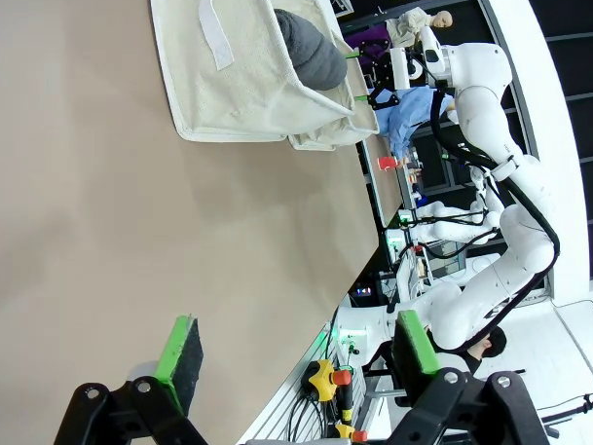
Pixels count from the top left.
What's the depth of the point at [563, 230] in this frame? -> 322.8 centimeters
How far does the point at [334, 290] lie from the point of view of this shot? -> 68.6 centimeters
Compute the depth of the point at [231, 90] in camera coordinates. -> 32.1 centimeters
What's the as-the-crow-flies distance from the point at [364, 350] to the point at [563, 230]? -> 361.7 centimeters
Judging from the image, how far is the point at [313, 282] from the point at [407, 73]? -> 39.9 centimeters
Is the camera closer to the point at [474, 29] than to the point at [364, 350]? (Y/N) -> N
